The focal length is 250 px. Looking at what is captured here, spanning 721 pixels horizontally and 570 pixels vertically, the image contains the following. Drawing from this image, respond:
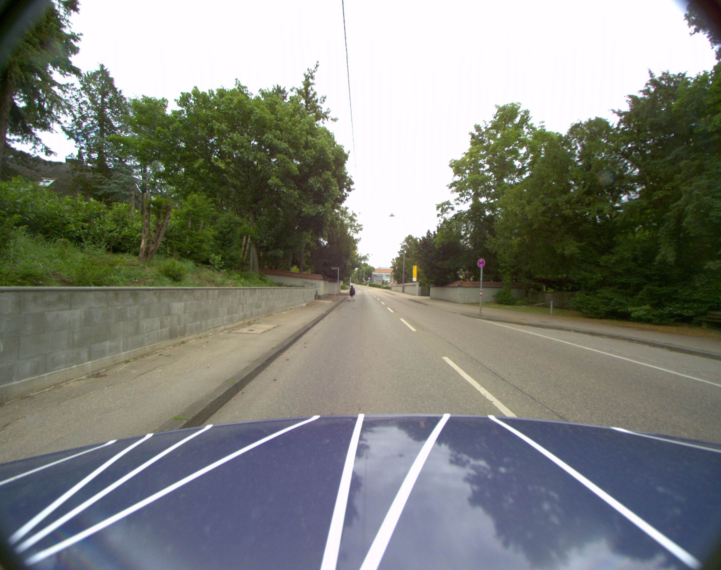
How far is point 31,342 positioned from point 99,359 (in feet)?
2.99

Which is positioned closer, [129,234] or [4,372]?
[4,372]

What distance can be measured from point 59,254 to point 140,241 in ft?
6.14

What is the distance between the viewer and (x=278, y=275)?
2242 centimetres

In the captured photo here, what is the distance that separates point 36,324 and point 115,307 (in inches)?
38.8

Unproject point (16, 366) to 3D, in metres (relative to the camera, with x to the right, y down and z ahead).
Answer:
(-3.90, 0.89, 2.86)

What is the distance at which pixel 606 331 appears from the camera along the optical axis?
31.7 ft

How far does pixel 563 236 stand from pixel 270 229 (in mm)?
17587

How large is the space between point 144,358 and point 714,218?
15169 millimetres

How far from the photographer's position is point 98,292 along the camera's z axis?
5.08 m

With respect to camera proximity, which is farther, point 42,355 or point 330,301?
point 330,301

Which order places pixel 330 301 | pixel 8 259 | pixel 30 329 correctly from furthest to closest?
pixel 330 301
pixel 8 259
pixel 30 329

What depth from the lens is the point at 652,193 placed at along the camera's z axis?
11.2 metres

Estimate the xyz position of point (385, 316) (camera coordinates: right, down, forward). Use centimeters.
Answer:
(120, 146, 1307)

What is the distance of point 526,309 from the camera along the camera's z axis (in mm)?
17351

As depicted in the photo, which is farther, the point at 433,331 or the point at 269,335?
the point at 433,331

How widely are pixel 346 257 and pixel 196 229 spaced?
1700cm

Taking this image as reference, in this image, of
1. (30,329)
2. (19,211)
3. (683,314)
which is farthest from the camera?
(683,314)

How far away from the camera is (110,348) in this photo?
3956mm

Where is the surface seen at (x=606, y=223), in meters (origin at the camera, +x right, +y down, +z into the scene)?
(11.19, -2.93, 11.58)

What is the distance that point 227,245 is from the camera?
12190 millimetres

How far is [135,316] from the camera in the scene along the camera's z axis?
4371 millimetres

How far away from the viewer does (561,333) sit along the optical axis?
9.50m
